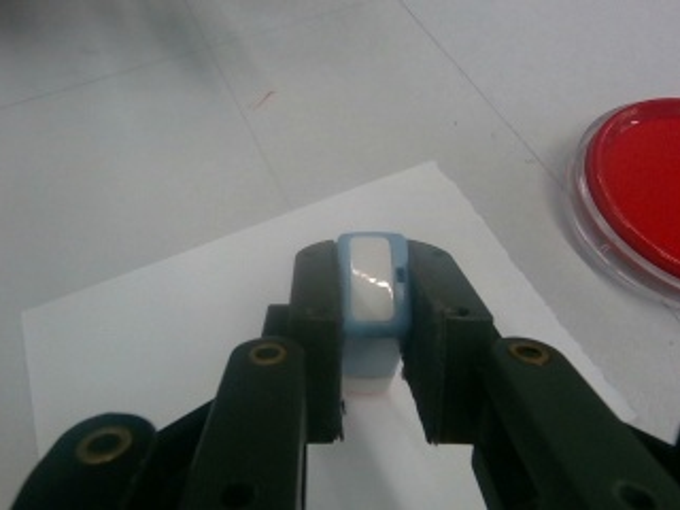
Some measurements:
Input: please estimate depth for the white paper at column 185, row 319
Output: 14.0 cm
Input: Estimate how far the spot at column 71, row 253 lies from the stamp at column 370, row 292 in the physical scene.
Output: 11.2 cm
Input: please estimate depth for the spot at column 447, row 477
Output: 12.0 cm
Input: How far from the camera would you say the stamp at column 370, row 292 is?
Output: 9.0 cm
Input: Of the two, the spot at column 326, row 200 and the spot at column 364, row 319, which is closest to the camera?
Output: The spot at column 364, row 319
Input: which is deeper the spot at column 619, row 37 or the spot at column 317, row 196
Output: The spot at column 619, row 37
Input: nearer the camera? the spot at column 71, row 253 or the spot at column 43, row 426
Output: The spot at column 43, row 426
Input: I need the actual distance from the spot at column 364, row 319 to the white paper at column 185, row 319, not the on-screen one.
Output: 7.3 cm
